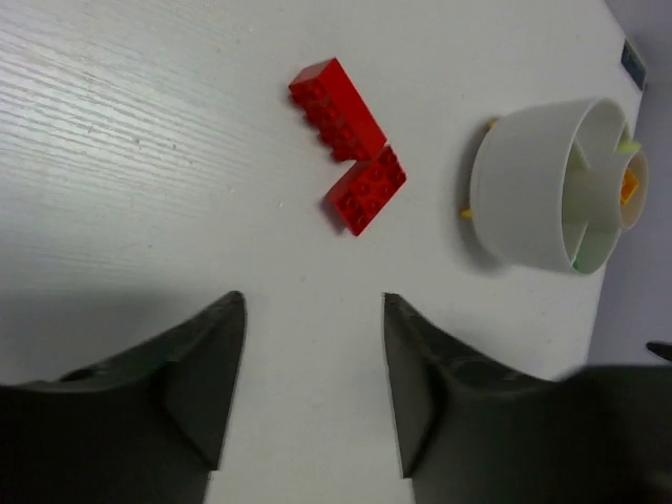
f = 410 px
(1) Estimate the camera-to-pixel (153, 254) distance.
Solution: 0.221 m
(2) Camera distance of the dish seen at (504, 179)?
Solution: 0.334 m
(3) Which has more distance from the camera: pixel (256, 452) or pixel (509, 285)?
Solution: pixel (509, 285)
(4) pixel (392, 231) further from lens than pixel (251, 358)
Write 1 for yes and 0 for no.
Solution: 1
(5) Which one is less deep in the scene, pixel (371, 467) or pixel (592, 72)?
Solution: pixel (371, 467)
